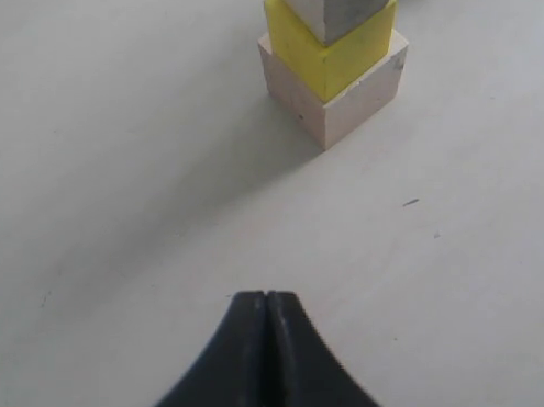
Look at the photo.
From where the camera stands, is the surface at column 422, row 85 or the surface at column 381, row 74 closer? Answer in a sentence.
=> I'd say the surface at column 381, row 74.
Are the camera and the surface at column 273, row 87 less than 220 millimeters apart? (yes/no)
=> no
Measure the straight-line distance from the surface at column 385, row 106 to the surface at column 381, row 74. No need to be exact. Tell me briefly.
=> About 63 millimeters.
Find the distance between the surface at column 32, row 34 and the camera. No need to be exact. Tell me briefly.
=> Roughly 519 millimeters from the viewpoint.
